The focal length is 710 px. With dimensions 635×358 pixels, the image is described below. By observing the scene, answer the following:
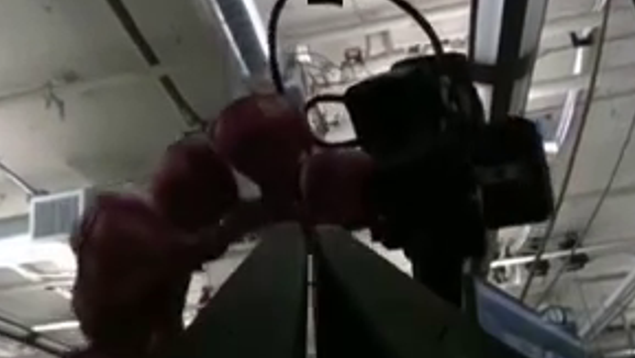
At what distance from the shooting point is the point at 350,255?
9.3 centimetres

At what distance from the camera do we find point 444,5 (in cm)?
227.5

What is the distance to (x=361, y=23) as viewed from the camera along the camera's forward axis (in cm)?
231.9

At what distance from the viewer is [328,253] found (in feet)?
0.308

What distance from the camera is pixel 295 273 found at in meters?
0.087

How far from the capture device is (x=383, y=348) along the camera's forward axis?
70mm

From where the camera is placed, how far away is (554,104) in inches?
115.00

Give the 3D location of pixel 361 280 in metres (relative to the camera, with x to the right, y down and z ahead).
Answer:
(0.005, 0.012, 0.086)

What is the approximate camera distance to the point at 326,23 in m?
2.303

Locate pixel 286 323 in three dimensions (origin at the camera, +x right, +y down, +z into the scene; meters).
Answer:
(-0.003, 0.015, 0.073)

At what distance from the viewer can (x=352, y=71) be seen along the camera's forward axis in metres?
2.450
